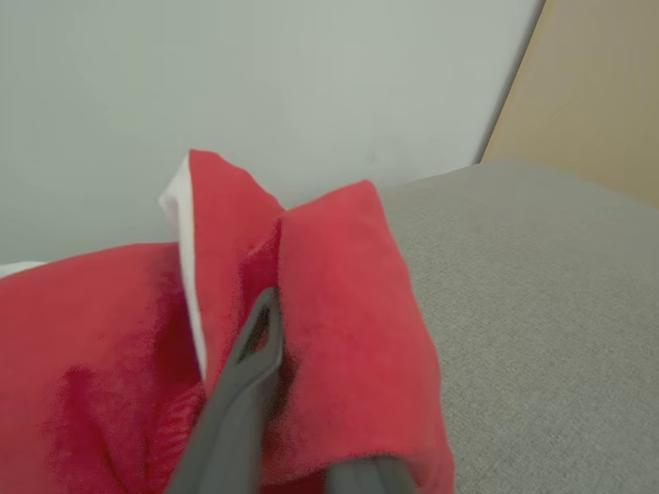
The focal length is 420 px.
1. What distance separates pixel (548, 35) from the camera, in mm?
867 millimeters
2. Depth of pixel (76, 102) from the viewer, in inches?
17.2 inches
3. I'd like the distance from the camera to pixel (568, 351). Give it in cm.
27.9 centimeters
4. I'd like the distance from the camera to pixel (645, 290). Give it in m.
0.362 meters
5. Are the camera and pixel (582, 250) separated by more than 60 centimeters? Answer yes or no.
no
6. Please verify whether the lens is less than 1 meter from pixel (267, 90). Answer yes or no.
yes
